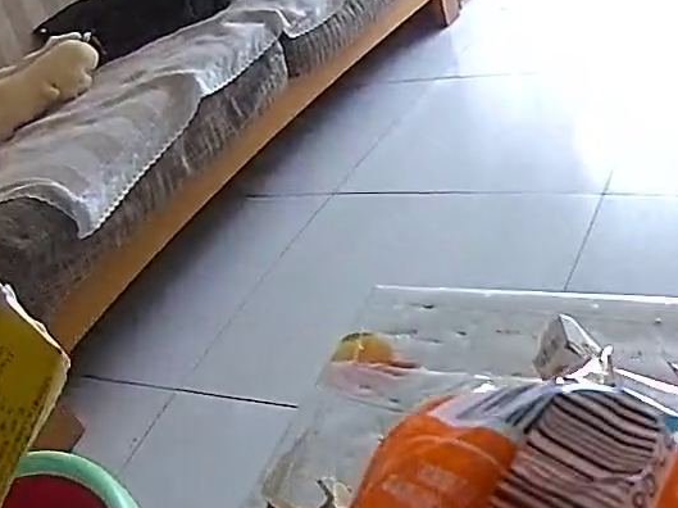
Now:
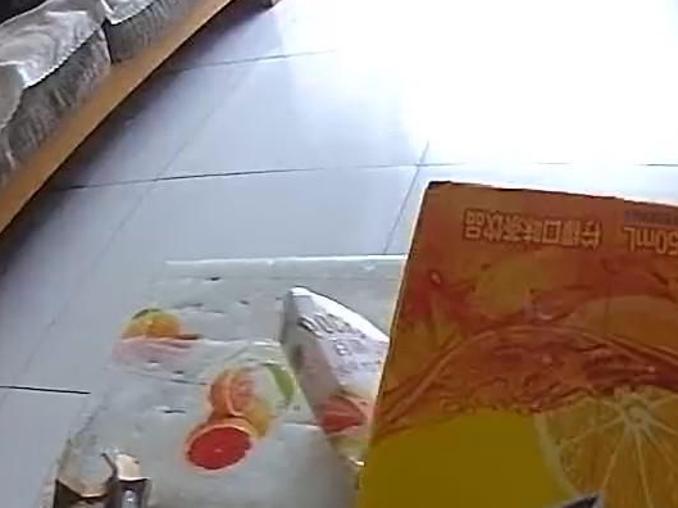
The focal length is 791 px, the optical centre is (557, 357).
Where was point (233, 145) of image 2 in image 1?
[410, 163]
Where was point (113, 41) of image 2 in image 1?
[290, 55]
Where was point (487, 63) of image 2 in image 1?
[668, 93]
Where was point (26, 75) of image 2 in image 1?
[203, 83]
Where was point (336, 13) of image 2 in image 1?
[510, 36]
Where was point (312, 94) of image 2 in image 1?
[491, 116]
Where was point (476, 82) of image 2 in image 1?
[657, 113]
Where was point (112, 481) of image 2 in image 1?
out of view
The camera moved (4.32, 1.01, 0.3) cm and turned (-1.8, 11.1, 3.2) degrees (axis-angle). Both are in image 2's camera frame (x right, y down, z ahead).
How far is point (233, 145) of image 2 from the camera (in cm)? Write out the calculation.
In image 1: (410, 163)
Lens distortion: too large to triangulate
Depth by eye ≈ 153.8 cm
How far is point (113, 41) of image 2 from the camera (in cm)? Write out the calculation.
In image 1: (290, 55)
Lens distortion: too large to triangulate
Depth by eye ≈ 139.2 cm
